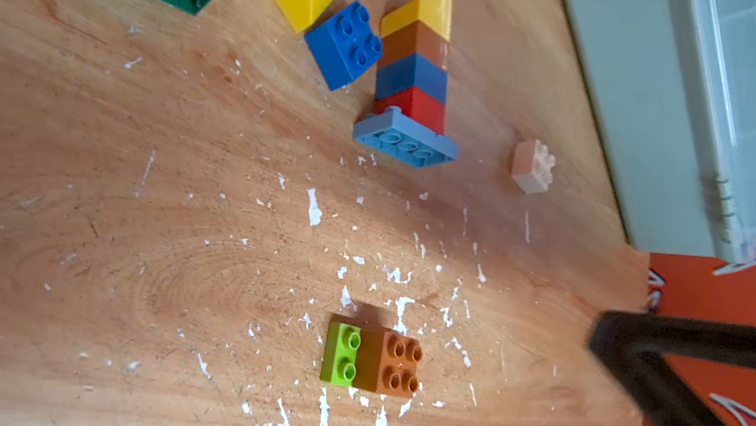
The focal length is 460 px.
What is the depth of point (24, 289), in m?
0.17
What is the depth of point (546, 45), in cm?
45.0
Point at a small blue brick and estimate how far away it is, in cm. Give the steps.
Location: (343, 44)
Opposite edges: (315, 61), (372, 33)
Size in the image = sqrt((372 - 315)**2 + (61 - 33)**2) = 64 px
Real size ~ 3.5 cm
Distance = focal length * real size / size in the image = 460 * 3.5 / 64 = 25.2 cm
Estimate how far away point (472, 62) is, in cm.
36.1
